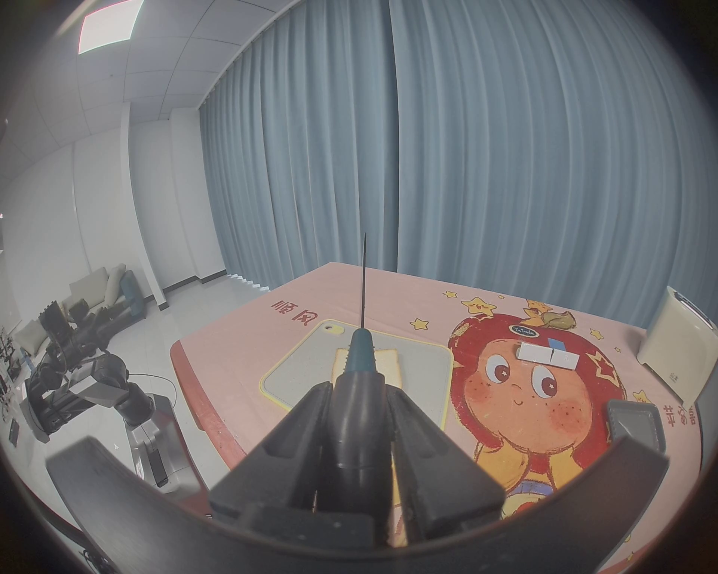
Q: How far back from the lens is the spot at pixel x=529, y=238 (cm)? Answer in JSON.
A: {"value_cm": 69.1}
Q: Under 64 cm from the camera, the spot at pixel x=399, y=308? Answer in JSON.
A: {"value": true}
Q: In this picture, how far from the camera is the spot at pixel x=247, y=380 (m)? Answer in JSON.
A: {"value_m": 0.263}
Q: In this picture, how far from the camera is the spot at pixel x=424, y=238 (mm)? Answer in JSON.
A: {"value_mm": 993}
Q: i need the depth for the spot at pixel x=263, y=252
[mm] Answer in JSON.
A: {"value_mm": 1899}
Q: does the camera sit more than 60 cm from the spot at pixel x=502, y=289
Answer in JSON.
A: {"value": true}
